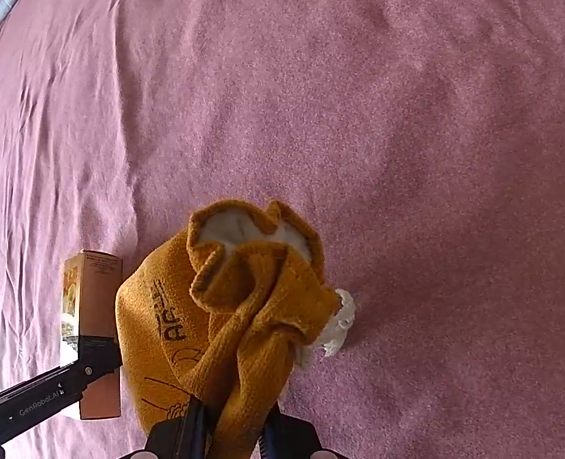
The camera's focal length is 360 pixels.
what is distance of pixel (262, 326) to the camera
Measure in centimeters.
around 8.7 cm
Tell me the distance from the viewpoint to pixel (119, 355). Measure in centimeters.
around 22.7 cm
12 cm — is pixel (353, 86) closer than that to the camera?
no
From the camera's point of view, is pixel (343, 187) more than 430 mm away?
no
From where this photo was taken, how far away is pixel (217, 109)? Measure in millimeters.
around 228 mm
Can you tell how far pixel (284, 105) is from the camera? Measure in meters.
around 0.204 m
